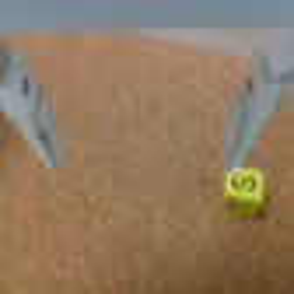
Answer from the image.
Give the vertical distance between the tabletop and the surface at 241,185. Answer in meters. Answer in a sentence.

It's 0.03 m up.

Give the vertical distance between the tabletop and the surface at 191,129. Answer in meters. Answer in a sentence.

It's 0.00 m up.

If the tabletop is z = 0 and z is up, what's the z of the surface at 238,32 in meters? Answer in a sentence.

Its height is 0.03 m.

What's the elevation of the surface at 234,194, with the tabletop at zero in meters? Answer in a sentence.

It's 0.03 m up.

